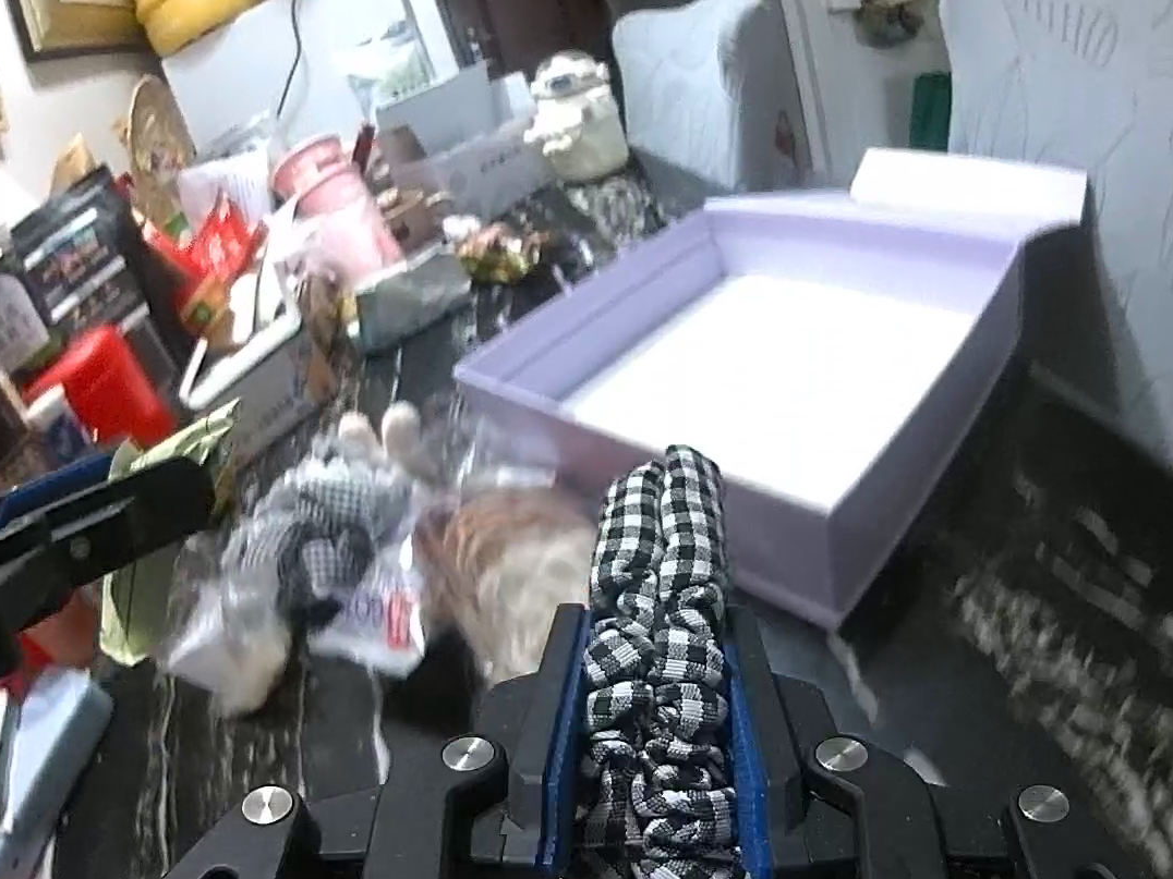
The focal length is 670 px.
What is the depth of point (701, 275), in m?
0.46
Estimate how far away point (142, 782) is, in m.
0.24
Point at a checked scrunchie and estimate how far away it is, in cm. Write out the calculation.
Position in the image: (656, 663)
Endpoints: (584, 686), (730, 700)
Apparent span = √((730 - 584)² + (700 - 686)²) = 147 px
True span ≈ 2.2 cm
Depth = focal length × true span / apparent span = 670 × 2.2 / 147 = 10.0 cm
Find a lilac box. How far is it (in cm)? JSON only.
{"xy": [919, 454], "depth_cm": 24.9}
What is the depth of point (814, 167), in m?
2.08
